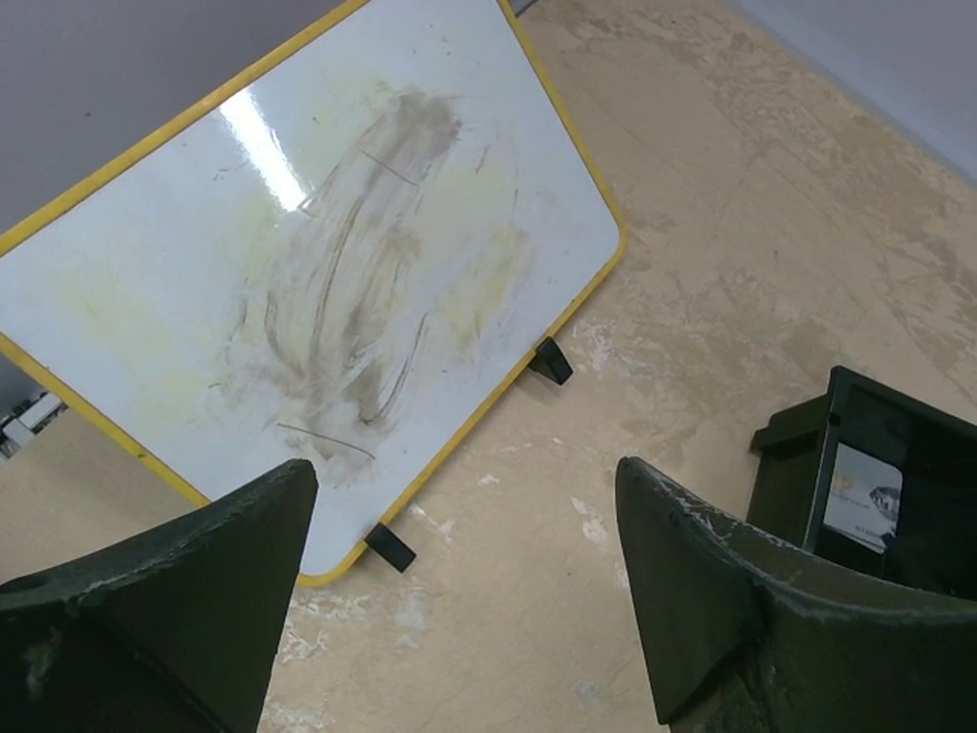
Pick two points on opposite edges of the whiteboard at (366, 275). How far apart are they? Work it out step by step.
Real size ≈ 20.6 cm
Opposite edges: (191, 122), (498, 391)
Size in pixels = sqrt((498 - 191)^2 + (391 - 122)^2) = 408 px
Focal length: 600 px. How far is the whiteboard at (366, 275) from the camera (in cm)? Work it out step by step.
Depth = focal length * real size / size in pixels = 600 * 20.6 / 408 = 30.3 cm
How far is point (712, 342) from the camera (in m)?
0.421
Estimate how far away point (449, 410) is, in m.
0.341
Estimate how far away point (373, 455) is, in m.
0.317
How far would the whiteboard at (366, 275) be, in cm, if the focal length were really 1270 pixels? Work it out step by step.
Depth = focal length * real size / size in pixels = 1270 * 20.6 / 408 = 64.1 cm
